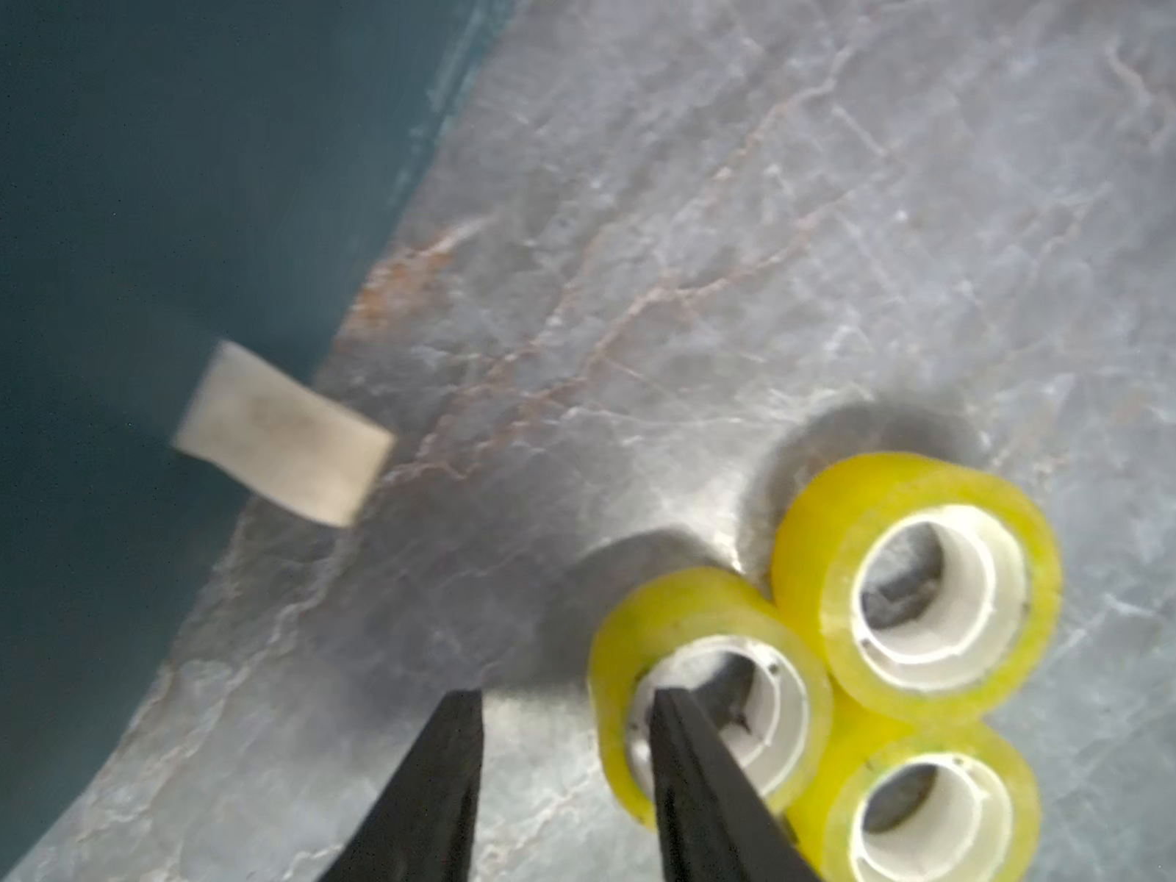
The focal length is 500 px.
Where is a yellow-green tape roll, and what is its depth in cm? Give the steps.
Pixel: (941, 666)
Opposite edges: (882, 713), (946, 463)
Span in the image = √((946 − 882)² + (713 − 463)²) = 258 px
Physical span ≈ 4.7 cm
Distance = focal length × physical span / span in the image = 500 × 4.7 / 258 = 9.1 cm
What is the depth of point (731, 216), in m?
0.10
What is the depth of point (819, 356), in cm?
10.1
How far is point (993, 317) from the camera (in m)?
0.10
